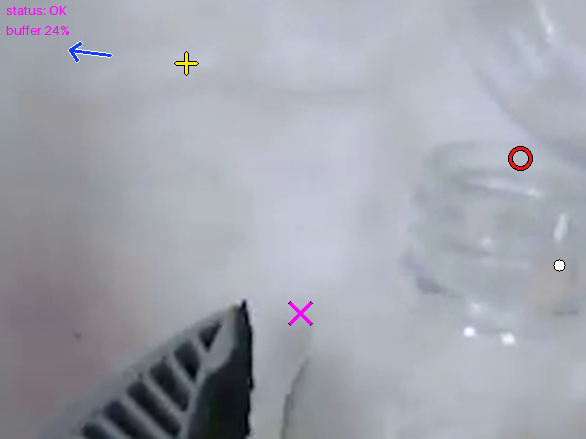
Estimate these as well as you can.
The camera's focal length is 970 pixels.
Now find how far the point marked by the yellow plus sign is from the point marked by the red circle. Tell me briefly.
Roughly 46 millimeters in a straight line.

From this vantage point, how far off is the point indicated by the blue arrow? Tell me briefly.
Approximately 129 millimeters.

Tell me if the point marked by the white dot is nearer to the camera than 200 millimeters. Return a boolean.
True

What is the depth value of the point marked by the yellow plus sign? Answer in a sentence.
The depth is 128 millimeters.

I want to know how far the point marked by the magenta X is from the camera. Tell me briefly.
138 millimeters.

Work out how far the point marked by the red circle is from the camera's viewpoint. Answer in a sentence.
It's roughly 125 millimeters from the lens.

